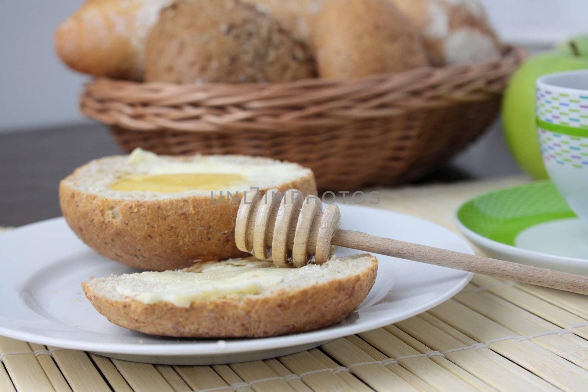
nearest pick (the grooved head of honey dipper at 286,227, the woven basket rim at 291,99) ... The grooved head of honey dipper.
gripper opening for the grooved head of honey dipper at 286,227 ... 0.031 m.
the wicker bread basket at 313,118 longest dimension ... 0.242 m.
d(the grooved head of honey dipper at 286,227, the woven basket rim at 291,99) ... 0.170 m.
